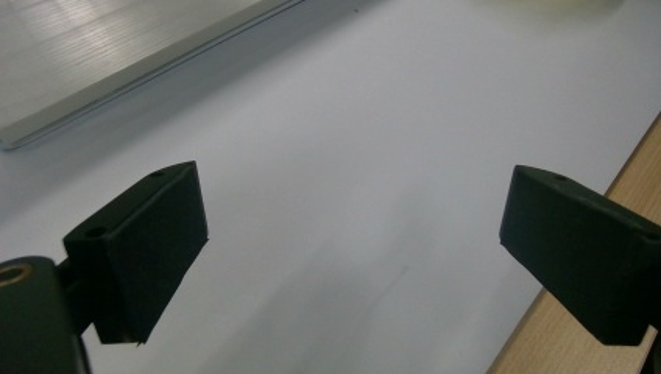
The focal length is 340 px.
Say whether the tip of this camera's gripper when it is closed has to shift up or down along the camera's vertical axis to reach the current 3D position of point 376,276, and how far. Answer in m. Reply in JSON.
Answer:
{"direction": "down", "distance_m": 0.035}

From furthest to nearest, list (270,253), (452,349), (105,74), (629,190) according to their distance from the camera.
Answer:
(105,74) → (629,190) → (270,253) → (452,349)

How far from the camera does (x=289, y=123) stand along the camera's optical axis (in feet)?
0.634

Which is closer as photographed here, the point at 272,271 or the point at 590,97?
the point at 272,271

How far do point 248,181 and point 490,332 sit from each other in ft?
0.410

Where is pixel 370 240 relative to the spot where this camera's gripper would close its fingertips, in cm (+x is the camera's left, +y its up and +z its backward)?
(-0.8, -2.2, -4.0)

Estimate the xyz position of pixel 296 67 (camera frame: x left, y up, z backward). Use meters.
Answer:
(0.022, 0.078, -0.222)

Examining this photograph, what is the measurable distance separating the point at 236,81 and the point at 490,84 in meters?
0.161

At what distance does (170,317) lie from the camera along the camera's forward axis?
0.434 feet

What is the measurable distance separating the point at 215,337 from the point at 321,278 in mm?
46

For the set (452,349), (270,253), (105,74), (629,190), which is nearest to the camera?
(452,349)

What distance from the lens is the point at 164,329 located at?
0.425 ft

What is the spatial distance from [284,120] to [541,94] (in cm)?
15.9

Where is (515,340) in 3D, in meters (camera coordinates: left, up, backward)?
(-0.071, -0.059, -0.130)

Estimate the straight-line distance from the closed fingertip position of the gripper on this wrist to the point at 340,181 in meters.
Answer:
0.059

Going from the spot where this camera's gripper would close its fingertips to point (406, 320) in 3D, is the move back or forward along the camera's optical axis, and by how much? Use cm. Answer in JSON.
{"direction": "forward", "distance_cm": 2.0}

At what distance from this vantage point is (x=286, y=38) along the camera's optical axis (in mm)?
241

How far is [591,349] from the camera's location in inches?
5.61

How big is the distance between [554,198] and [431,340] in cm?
7.5

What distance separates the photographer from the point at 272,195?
0.165 metres

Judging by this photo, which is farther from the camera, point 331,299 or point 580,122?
point 580,122

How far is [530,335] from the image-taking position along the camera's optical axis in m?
0.144

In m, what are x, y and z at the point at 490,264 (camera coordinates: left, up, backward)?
(-0.069, -0.033, -0.145)

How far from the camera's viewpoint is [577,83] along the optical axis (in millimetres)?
214

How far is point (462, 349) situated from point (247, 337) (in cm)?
8.1

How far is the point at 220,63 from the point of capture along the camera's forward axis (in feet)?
0.739

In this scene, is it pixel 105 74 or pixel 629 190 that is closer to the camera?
pixel 629 190
